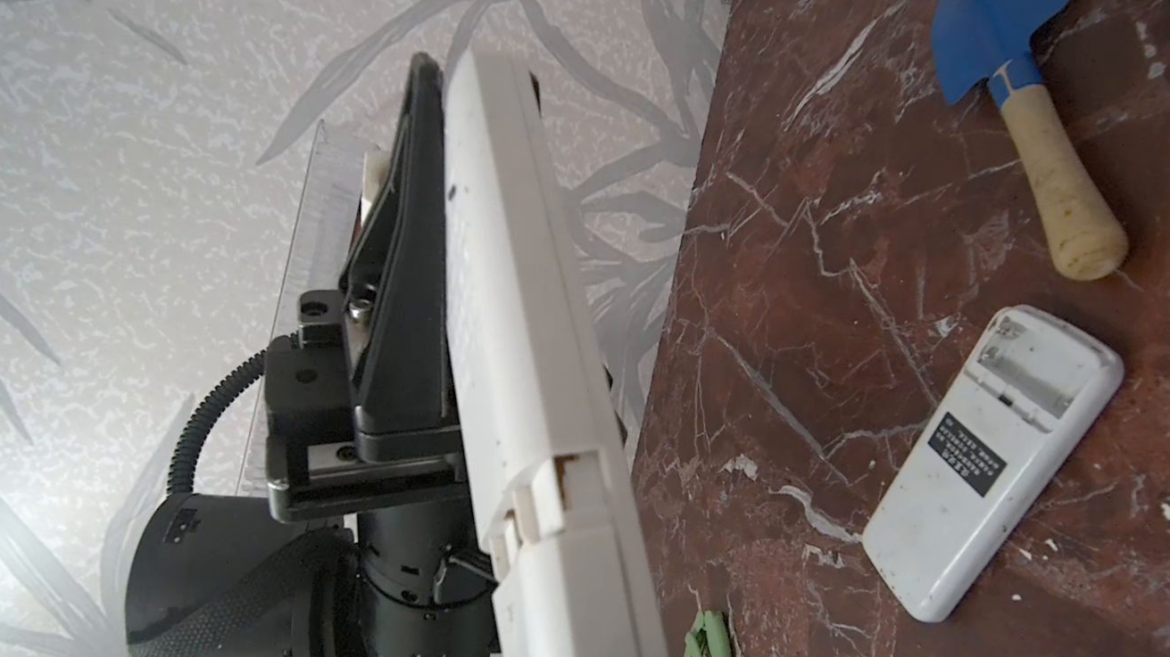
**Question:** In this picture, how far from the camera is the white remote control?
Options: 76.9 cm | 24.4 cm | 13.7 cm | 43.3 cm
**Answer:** 24.4 cm

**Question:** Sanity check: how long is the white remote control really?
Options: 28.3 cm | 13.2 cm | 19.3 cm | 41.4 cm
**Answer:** 13.2 cm

